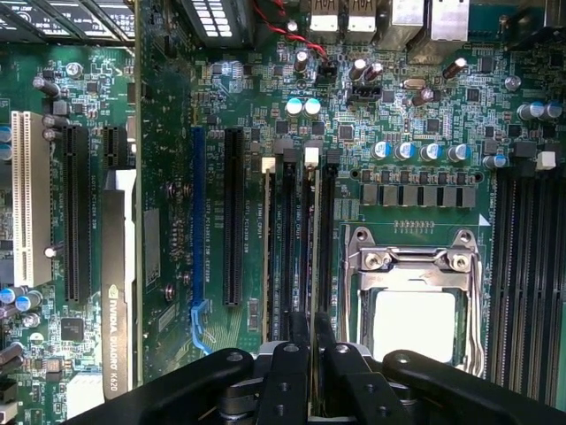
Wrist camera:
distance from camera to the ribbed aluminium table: No ribbed aluminium table in this image.
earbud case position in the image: Earbud case not visible.
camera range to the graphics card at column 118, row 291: 11.5 cm.
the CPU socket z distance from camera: 18.1 cm.
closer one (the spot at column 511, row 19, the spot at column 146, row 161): The spot at column 146, row 161.
